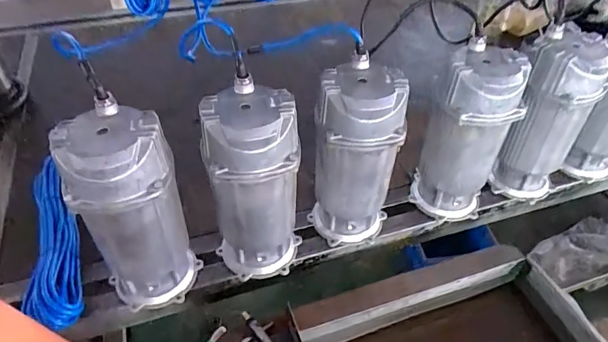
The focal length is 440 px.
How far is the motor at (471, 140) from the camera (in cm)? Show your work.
Opposite edges: (512, 47), (428, 214)
True size ≈ 31.6 cm
Size in the image = sqrt((512 - 428)^2 + (214 - 47)^2) = 187 px
Depth = focal length * true size / size in the image = 440 * 31.6 / 187 = 74.4 cm
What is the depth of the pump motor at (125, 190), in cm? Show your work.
Opposite edges: (95, 97), (154, 307)
True size ≈ 30.5 cm
Size in the image = sqrt((154 - 95)^2 + (307 - 97)^2) = 218 px
Depth = focal length * true size / size in the image = 440 * 30.5 / 218 = 61.6 cm
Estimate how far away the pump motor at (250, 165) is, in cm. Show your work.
Opposite edges: (238, 76), (261, 279)
True size ≈ 30.2 cm
Size in the image = sqrt((261 - 238)^2 + (279 - 76)^2) = 204 px
Depth = focal length * true size / size in the image = 440 * 30.2 / 204 = 65.1 cm
